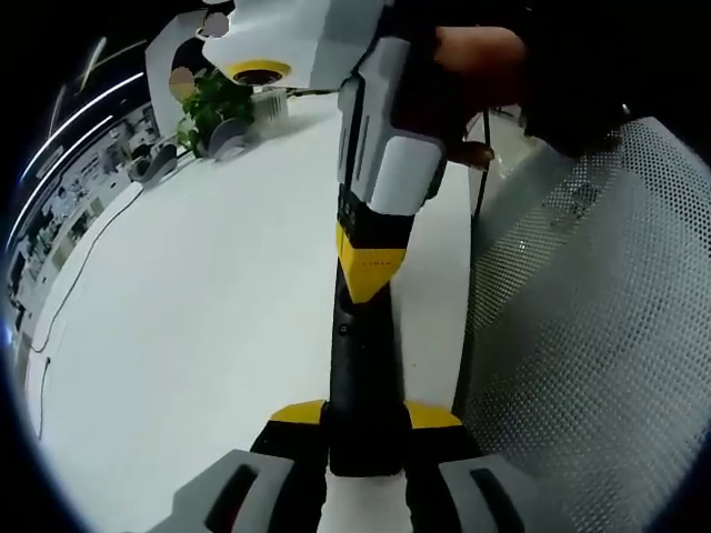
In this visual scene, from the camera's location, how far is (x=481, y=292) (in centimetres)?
16.9

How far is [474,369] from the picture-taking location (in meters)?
0.135

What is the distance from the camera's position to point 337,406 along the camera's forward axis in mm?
102

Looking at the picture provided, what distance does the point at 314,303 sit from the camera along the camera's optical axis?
0.165 meters

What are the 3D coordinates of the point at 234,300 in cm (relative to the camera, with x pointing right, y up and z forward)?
(-10.6, -1.2, 16.7)

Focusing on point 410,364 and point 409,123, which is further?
point 410,364

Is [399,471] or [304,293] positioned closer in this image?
[399,471]

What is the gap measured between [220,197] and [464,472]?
379 mm

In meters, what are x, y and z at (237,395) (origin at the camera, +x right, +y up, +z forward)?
(-0.083, -0.070, 0.121)

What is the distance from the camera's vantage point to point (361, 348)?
12.0 centimetres

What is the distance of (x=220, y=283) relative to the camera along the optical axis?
17.7 cm

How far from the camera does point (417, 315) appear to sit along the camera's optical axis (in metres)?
0.158

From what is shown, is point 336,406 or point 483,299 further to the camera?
point 483,299

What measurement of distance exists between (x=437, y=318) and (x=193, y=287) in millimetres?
212

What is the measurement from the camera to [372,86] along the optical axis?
0.210 ft

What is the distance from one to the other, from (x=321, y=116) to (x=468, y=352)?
2.378ft

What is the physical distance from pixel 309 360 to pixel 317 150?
35.9 centimetres

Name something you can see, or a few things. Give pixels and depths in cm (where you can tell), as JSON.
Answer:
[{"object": "potted plant", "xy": [211, 100]}, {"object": "black remote control", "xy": [358, 378], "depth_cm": 10.9}, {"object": "white table", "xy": [211, 289], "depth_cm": 17.3}, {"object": "thin cable", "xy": [73, 283]}]
